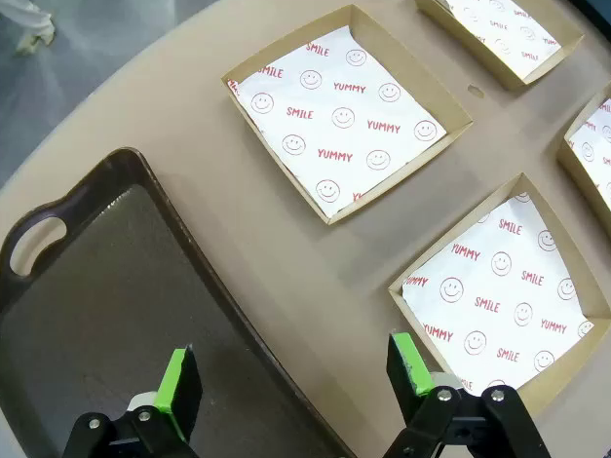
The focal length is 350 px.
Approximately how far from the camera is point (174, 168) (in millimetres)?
274

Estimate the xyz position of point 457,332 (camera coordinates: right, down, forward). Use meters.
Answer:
(0.110, 0.075, 0.233)

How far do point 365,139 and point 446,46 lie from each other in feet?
0.427

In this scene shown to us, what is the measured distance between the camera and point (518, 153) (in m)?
0.254

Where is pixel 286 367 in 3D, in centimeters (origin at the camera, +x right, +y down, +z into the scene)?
(-1.3, 9.9, 23.9)

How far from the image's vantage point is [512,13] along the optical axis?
278 mm

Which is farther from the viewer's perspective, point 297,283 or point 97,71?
point 97,71

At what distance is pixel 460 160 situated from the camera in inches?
10.11

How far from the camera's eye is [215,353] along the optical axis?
0.240 meters

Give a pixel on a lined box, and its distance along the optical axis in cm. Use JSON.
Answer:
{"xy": [500, 286], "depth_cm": 23.6}

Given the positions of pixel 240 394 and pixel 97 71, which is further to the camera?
pixel 97 71

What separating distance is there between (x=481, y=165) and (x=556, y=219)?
0.075 meters

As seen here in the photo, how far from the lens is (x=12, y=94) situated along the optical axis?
113.1 cm

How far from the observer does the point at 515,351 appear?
8.87 inches

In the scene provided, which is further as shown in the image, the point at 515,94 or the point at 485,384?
the point at 515,94

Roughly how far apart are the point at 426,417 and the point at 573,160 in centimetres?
25.3

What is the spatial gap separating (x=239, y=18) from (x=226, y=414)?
13.77 inches

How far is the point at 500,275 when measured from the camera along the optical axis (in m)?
0.237
